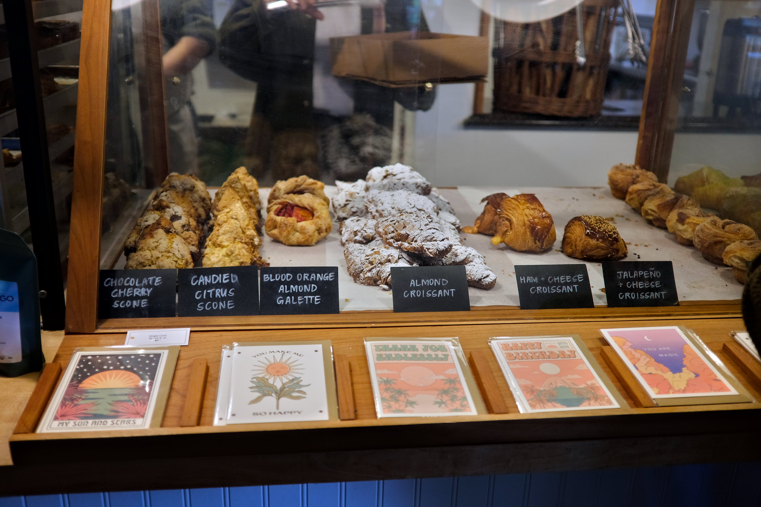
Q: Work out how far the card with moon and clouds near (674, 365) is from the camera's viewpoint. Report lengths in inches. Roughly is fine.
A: 28 inches
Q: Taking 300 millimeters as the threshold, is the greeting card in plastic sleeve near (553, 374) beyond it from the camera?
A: yes
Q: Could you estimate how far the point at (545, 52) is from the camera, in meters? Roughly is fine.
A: 0.93 meters
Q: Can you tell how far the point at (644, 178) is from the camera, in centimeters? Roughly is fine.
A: 105 centimeters
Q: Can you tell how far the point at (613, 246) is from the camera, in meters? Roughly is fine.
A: 0.90 meters
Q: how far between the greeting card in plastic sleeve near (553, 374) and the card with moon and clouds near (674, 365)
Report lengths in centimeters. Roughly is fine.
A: 12 centimeters
